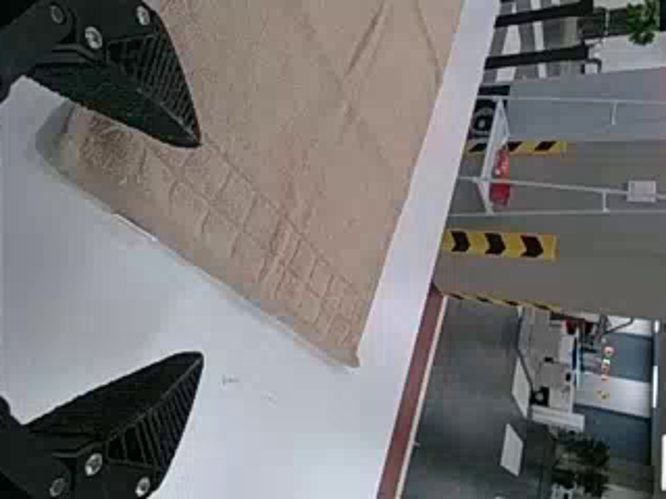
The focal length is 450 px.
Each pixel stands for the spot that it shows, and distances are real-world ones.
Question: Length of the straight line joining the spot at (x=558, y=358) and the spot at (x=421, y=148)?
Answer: approx. 797.3 cm

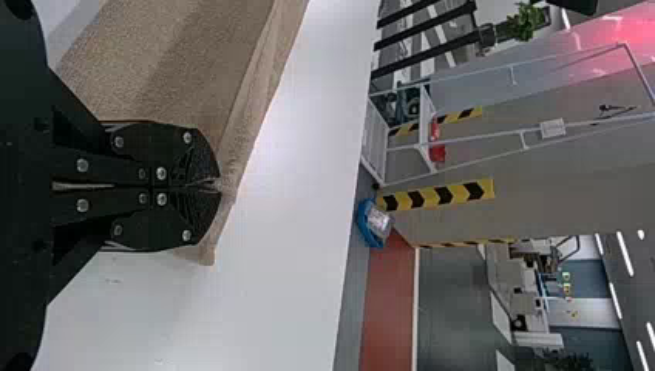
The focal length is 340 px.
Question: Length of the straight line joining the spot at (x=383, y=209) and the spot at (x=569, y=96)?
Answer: approx. 137.2 cm

